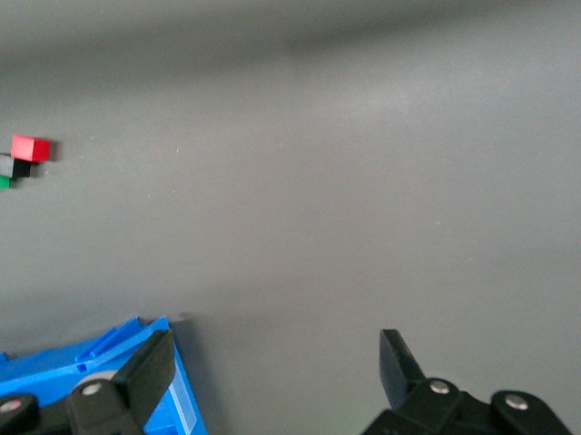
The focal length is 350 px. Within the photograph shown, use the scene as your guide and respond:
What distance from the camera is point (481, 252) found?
605 mm

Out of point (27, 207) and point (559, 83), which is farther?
point (27, 207)

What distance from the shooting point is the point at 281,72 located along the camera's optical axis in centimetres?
56.9

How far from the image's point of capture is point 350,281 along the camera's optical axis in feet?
2.033

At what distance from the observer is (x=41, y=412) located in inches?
4.00

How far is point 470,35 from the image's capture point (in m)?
0.551

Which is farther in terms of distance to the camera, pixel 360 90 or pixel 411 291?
pixel 411 291

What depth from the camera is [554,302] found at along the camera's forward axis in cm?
61.3

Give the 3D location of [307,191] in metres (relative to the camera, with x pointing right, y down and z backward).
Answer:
(0.024, -0.046, -0.598)

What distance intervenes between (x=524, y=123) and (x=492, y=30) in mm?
157

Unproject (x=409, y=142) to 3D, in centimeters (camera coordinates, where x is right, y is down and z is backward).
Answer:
(19.4, -12.6, -58.0)

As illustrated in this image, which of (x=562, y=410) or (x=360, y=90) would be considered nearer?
(x=360, y=90)

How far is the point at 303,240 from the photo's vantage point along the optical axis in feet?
2.002

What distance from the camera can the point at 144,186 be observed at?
60.4 centimetres

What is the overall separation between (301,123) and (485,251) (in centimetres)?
38.4

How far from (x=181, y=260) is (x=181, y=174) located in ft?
0.498

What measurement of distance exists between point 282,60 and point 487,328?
58.6 centimetres

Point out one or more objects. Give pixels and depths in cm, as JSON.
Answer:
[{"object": "red cube", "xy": [32, 149], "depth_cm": 56.7}]
